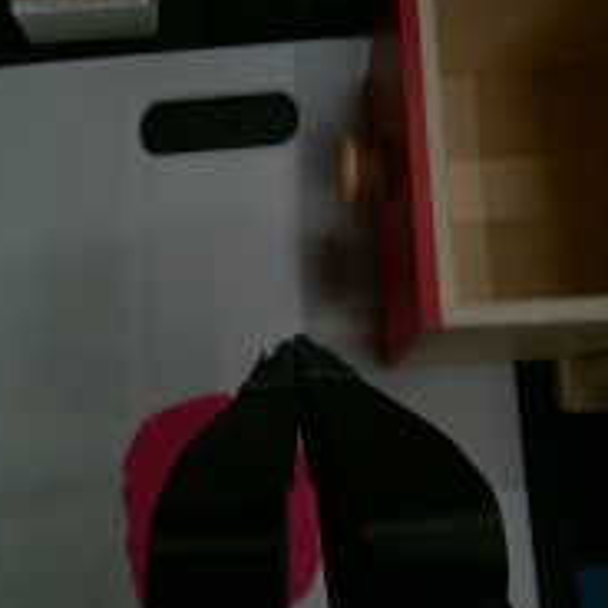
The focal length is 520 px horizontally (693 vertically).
white board in frame	Yes
drawer pixel	column 523, row 117
viewer distance to the spot at column 47, row 421	0.237 metres
